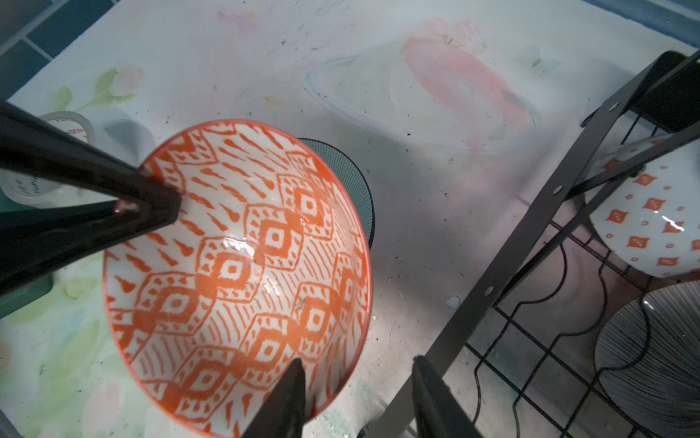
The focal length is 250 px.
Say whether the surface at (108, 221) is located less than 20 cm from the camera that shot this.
yes
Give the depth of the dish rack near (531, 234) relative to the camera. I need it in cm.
roughly 17.9 cm
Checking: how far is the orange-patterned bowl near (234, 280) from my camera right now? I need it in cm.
roughly 14.2 cm
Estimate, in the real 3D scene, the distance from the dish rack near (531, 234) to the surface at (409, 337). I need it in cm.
roughly 12.6 cm
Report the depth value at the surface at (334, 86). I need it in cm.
roughly 29.7 cm
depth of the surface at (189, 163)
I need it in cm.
roughly 11.0 cm
